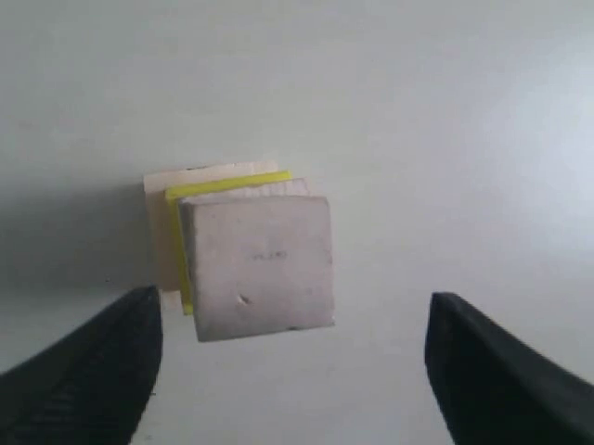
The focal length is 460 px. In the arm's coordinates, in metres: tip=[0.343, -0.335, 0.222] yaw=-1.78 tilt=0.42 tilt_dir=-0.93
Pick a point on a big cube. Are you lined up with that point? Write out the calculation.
Big cube: pixel (161, 232)
Going straight down, the gripper lands at: (289, 311)
Offset right in the image ~ -0.034 m
Offset up in the image ~ 0.007 m
Image right, in the arm's axes = (cos(yaw), sin(yaw)) = (cos(-1.78), sin(-1.78)) = (-0.208, -0.978)
Image up, in the arm's axes = (-sin(yaw), cos(yaw)) = (0.978, -0.208)
Move = offset right * image right + offset up * image up = -0.034 * (-0.208, -0.978) + 0.007 * (0.978, -0.208) = (0.014, 0.032) m
Goal = tip + move = (0.343, -0.335) + (0.014, 0.032) = (0.357, -0.303) m
Length of the move = sqrt(0.014**2 + 0.032**2) = 0.035 m
Lined up (within 0.02 m)? 0.035 >= 0.02, so no
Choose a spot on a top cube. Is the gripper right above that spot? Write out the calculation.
Top cube: pixel (260, 267)
Going straight down, the gripper lands at: (289, 311)
Offset right in the image ~ -0.008 m
Offset up in the image ~ 0.013 m
Image right, in the arm's axes = (cos(yaw), sin(yaw)) = (cos(-1.78), sin(-1.78)) = (-0.208, -0.978)
Image up, in the arm's axes = (-sin(yaw), cos(yaw)) = (0.978, -0.208)
Move = offset right * image right + offset up * image up = -0.008 * (-0.208, -0.978) + 0.013 * (0.978, -0.208) = (0.014, 0.005) m
Goal = tip + move = (0.343, -0.335) + (0.014, 0.005) = (0.357, -0.330) m
Length of the move = sqrt(0.014**2 + 0.005**2) = 0.015 m
Lined up (within 0.02 m)? 0.015 < 0.02, so yes
